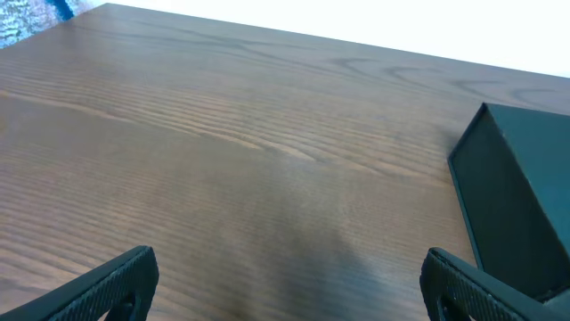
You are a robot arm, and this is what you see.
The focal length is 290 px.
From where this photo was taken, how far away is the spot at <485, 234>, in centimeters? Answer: It's about 24.5 centimeters away.
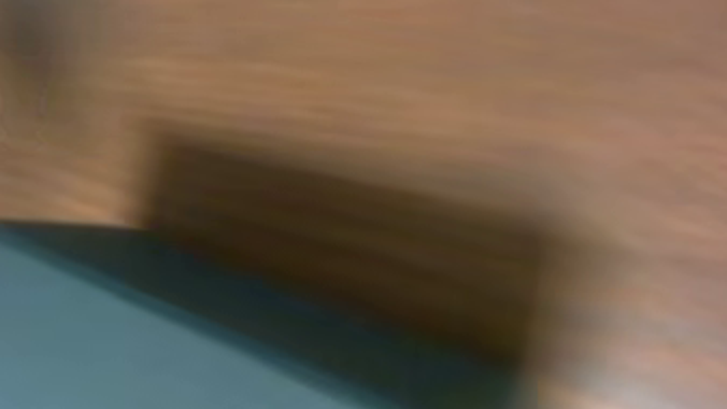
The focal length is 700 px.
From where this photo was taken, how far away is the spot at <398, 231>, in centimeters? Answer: It's about 25.5 centimeters away.
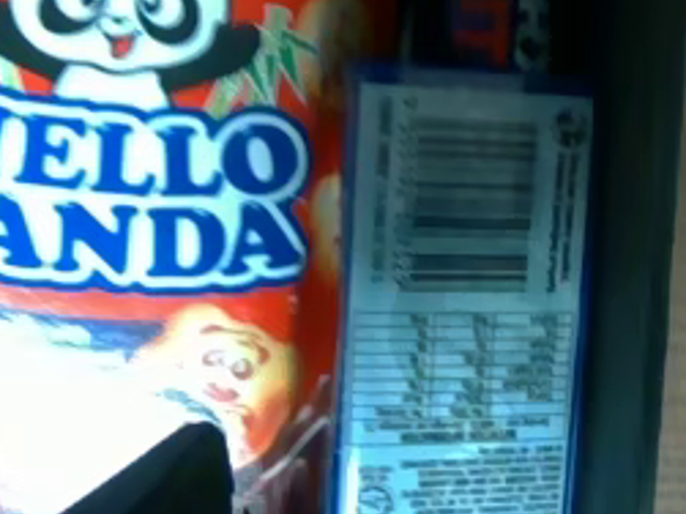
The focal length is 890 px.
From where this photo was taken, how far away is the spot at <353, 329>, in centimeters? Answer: It's about 12.9 centimeters away.
